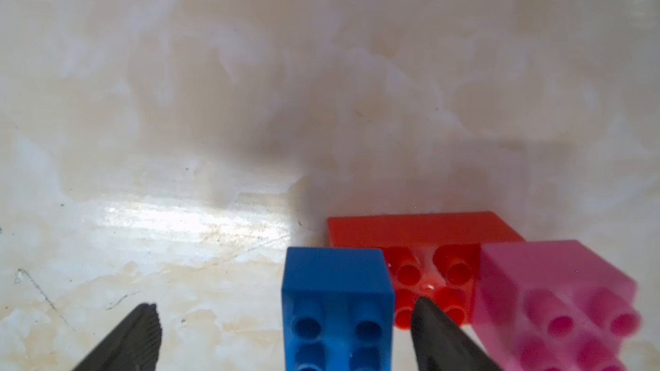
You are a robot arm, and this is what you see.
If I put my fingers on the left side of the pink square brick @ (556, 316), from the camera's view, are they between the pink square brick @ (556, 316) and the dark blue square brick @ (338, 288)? yes
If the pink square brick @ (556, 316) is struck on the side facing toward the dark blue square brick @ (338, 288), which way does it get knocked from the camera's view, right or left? right
